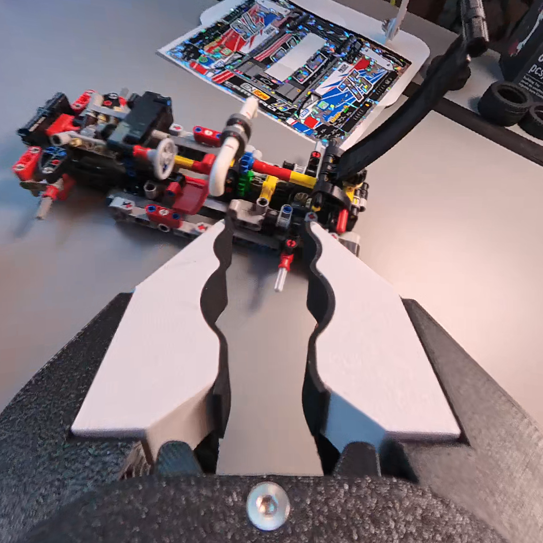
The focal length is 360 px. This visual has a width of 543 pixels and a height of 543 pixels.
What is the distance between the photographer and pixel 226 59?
335mm

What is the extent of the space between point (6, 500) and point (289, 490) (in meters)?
0.043

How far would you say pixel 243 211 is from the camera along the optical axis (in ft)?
0.739

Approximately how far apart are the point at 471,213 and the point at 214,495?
0.295 m

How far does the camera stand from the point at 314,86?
332 millimetres

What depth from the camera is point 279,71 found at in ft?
1.102

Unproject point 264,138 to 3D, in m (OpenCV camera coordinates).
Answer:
(-0.006, -0.112, 0.292)

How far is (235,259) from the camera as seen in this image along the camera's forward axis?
0.232 meters

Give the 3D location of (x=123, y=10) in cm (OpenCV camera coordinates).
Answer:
(-15.5, -27.4, 35.9)

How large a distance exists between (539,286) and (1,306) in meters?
0.345

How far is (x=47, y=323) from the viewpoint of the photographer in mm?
196

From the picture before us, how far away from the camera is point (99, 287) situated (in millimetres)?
210

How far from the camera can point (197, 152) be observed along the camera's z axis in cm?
23.8

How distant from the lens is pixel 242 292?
0.221 m

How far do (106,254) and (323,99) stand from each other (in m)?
0.237

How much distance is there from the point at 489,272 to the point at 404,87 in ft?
0.688

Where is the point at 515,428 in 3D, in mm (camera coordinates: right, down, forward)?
(44, 28, 65)
